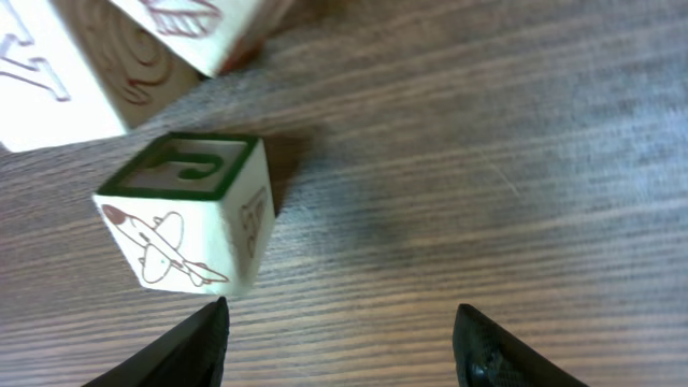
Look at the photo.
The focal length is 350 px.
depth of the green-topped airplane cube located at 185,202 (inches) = 2.8
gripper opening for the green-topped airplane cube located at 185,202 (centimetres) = 4.2
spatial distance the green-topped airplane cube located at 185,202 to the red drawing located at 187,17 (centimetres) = 3.6
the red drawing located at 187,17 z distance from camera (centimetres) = 4.9
